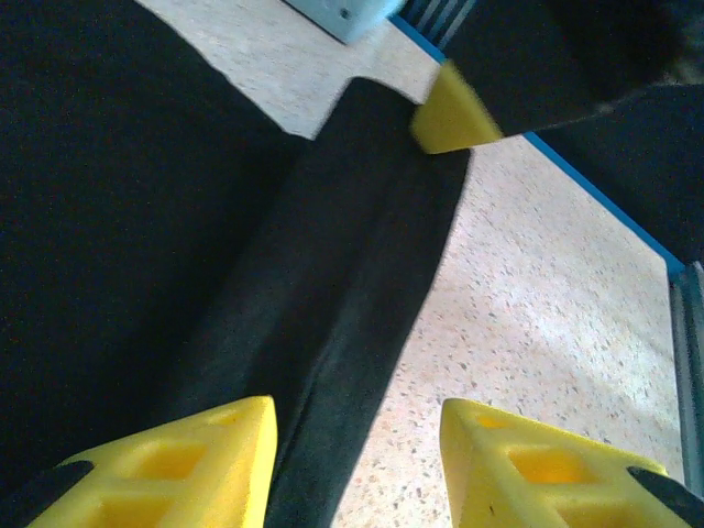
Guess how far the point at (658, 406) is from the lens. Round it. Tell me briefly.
Relative to the camera, the point at (658, 406) sits at a depth of 0.29 m.
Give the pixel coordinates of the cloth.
(133, 220)
